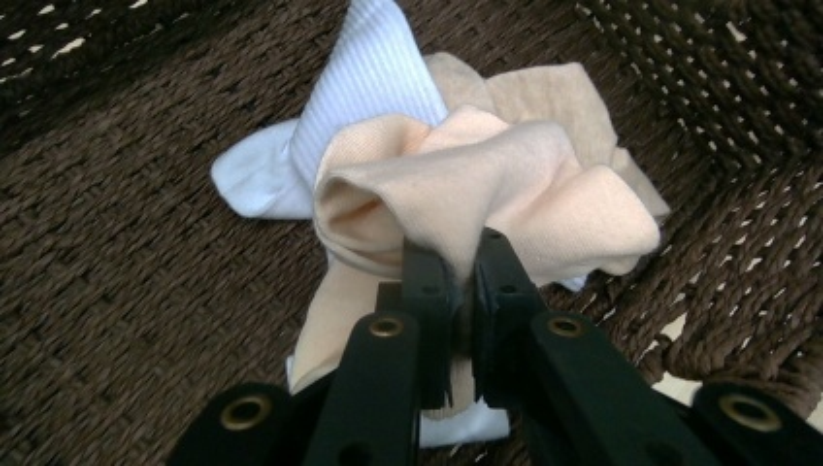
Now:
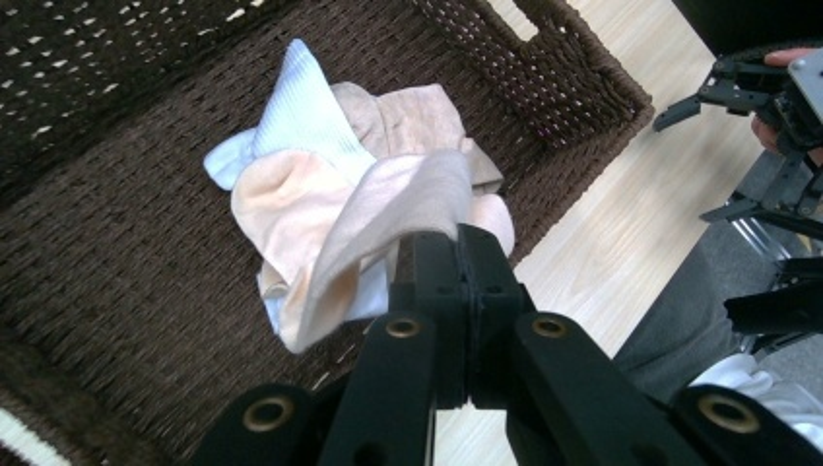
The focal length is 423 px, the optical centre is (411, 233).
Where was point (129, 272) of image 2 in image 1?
[70, 349]
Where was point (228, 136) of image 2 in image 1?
[252, 131]
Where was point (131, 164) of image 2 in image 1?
[95, 168]
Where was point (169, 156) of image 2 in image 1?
[158, 158]
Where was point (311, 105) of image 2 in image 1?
[390, 83]
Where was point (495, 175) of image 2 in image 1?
[661, 208]
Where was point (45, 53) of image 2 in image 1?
out of view
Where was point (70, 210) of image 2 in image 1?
out of view
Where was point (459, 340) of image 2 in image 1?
on the gripper
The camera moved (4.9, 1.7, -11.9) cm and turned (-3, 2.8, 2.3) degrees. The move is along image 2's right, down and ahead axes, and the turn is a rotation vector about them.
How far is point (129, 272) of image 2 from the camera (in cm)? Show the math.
In image 1: (70, 349)
Lens distortion: small
Without the rotation = (70, 349) rotated by (3, -2.8, -2.3) degrees = (44, 344)
Disparity in x = 44 - 129 = -85 px
Pixels from centre = 44 - 411 = -367 px
Depth = (focal length * move right - pixels from centre * move ahead) / disparity = (423 * 4.9 - (-367) * (-11.9)) / (-85) = (2072.7 - 4367.3) / (-85) = -2294.6 / (-85) = 27.0 cm
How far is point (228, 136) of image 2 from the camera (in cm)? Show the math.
In image 1: (252, 131)
Lens distortion: small
Without the rotation = (252, 131) rotated by (3, -2.8, -2.3) degrees = (221, 112)
Disparity in y = 112 - 136 = -24 px
Pixels from centre = 112 - 233 = -121 px
Depth = (focal length * move down - pixels from centre * move ahead) / disparity = (423 * 1.7 - (-121) * (-11.9)) / (-24) = (719.1 - 1439.9) / (-24) = -720.8 / (-24) = 30.0 cm
